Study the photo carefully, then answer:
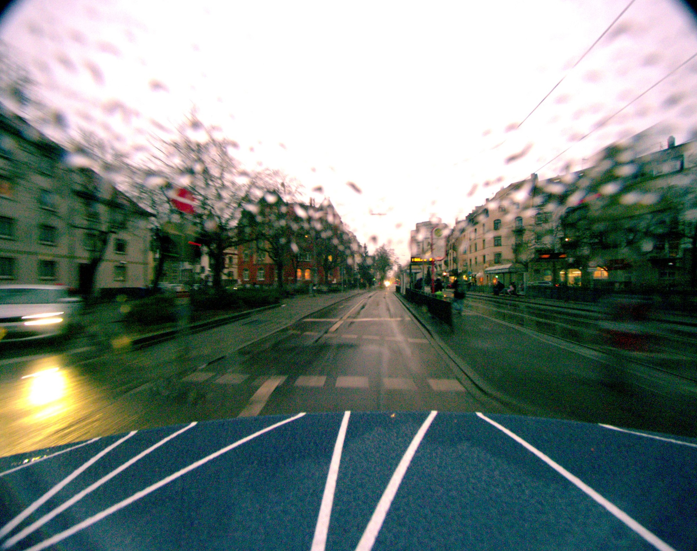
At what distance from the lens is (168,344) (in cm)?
720

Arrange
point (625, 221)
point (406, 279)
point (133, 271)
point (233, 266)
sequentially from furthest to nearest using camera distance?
point (233, 266) → point (133, 271) → point (406, 279) → point (625, 221)

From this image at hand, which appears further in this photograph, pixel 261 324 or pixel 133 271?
pixel 133 271

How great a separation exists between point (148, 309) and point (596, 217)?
1495 centimetres

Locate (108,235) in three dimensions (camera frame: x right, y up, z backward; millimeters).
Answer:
(-21728, 3535, -23192)

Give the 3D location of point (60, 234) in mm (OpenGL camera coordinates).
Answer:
(-25769, 3612, -22950)

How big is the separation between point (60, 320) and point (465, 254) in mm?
72072

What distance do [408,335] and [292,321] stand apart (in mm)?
5268

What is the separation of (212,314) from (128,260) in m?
25.8

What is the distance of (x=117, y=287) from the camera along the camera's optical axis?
28300 mm

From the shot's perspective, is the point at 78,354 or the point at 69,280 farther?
the point at 69,280

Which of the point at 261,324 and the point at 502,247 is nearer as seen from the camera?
the point at 261,324

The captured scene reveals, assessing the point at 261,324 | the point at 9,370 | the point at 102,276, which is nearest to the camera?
the point at 9,370

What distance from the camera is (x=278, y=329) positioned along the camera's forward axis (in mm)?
9821

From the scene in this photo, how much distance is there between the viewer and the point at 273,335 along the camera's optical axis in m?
8.76

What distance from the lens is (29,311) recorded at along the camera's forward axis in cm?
682

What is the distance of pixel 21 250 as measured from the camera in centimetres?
2003

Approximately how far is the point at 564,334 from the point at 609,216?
6.58 meters

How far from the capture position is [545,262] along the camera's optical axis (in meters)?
16.6

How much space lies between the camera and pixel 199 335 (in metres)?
8.43

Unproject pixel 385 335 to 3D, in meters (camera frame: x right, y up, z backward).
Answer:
(1.25, -2.03, -8.64)

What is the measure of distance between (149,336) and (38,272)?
2382 centimetres

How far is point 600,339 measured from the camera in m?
2.81
